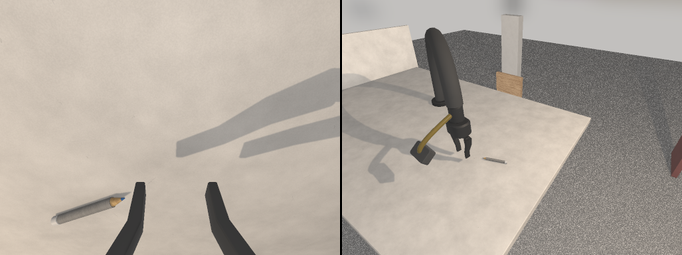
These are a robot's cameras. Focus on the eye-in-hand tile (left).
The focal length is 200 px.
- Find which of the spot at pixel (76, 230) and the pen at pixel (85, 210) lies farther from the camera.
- The spot at pixel (76, 230).
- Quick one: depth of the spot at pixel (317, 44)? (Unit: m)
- 0.102 metres.
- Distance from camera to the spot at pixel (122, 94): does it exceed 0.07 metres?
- Yes.
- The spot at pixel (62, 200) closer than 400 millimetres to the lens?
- Yes.
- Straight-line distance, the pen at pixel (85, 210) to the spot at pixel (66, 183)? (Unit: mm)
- 35 millimetres.
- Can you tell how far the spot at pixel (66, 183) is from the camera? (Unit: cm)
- 17.3 centimetres.
